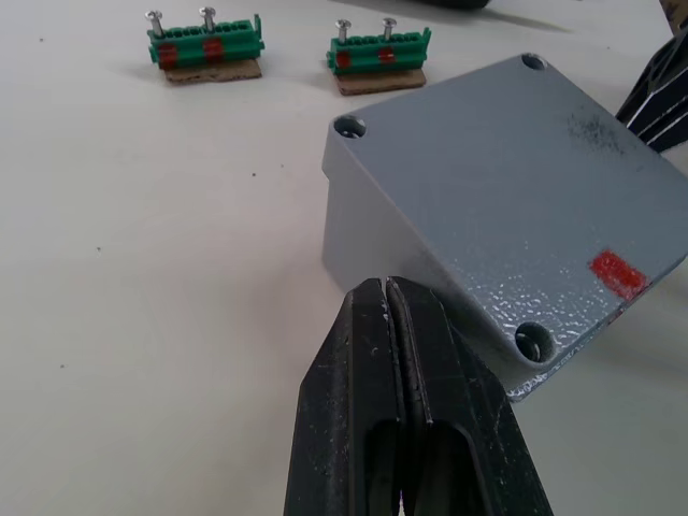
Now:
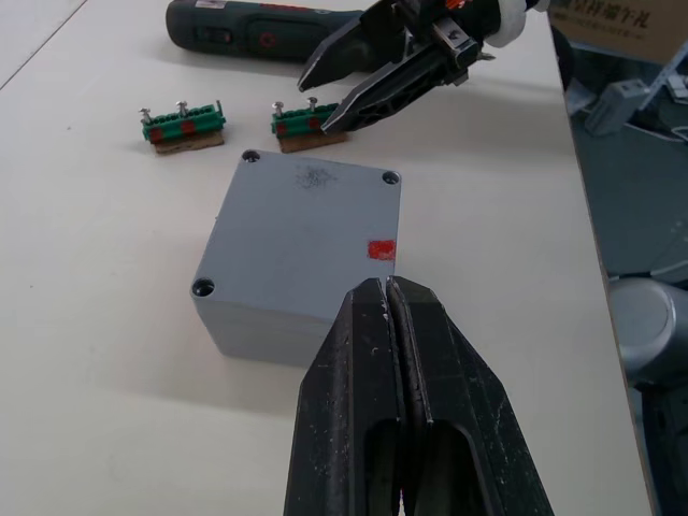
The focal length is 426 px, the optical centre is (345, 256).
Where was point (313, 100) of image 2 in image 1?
[390, 23]
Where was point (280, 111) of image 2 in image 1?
[344, 33]
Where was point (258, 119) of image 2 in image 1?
[307, 49]
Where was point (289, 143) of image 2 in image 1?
[351, 82]
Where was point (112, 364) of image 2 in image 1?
[93, 392]
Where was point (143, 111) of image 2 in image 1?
[152, 15]
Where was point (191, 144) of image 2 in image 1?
[217, 73]
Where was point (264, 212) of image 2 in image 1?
[371, 155]
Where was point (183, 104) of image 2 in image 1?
[209, 12]
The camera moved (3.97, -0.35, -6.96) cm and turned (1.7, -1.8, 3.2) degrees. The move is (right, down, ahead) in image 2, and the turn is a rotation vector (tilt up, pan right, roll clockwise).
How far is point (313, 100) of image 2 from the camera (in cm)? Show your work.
In image 1: (390, 23)
Lens distortion: small
Corrected for the turn = (390, 23) rotated by (-1.7, 1.8, -3.2) degrees = (390, 36)
Parallax in x = 390 − 313 = 77 px
Pixels from centre = 390 − 345 = 45 px
Depth = (focal length × move right − pixels from centre × move ahead) / parallax = (426 × 3.97 − 45 × (-6.96)) / 77 = (1691.22 − (-313.2)) / 77 = 2004.42 / 77 = 26.0 cm
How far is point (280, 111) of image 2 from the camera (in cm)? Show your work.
In image 1: (344, 33)
Lens distortion: small
Corrected for the turn = (344, 33) rotated by (-1.7, 1.8, -3.2) degrees = (345, 49)
Parallax in x = 345 − 280 = 65 px
Pixels from centre = 345 − 345 = 0 px
Depth = (focal length × move right − pixels from centre × move ahead) / parallax = (426 × 3.97 − 0 × (-6.96)) / 65 = (1691.22 − 0) / 65 = 1691.22 / 65 = 26.0 cm
